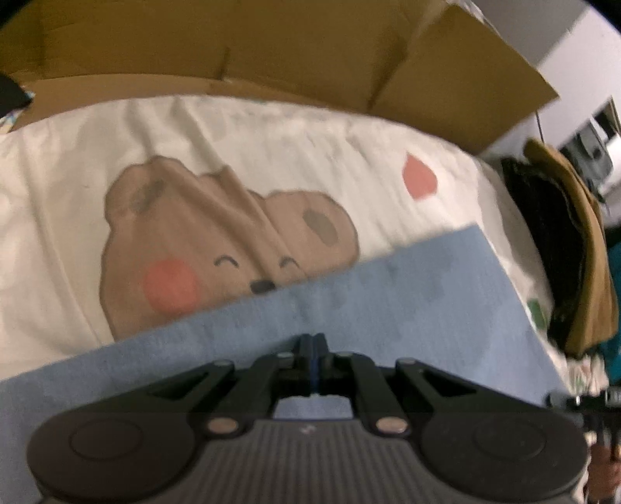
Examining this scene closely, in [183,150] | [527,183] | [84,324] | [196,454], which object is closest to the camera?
[196,454]

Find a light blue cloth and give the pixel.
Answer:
(388, 310)

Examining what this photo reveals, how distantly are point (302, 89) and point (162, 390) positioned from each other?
353mm

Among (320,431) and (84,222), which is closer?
(320,431)

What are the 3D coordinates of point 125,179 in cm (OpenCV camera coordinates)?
(-12.4, -5.8, 15.8)

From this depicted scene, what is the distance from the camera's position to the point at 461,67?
0.24m

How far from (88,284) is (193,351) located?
75 millimetres

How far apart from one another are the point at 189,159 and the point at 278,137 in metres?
0.08

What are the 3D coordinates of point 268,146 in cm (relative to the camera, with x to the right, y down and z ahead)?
(-3.3, -9.6, 21.5)

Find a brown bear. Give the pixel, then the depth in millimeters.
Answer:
[217,248], 160 millimeters

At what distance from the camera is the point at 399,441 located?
0.172 feet

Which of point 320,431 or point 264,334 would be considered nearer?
point 320,431

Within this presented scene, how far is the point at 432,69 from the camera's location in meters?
0.26

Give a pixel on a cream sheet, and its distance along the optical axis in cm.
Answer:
(272,155), 21.2 cm

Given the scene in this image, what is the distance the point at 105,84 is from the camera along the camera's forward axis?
0.711 feet

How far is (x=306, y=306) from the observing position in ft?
0.50

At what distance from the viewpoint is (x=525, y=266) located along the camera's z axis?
282 millimetres

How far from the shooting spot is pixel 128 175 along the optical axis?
6.30 inches

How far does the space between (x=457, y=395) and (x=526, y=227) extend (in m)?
0.38

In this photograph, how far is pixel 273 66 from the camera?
282 mm
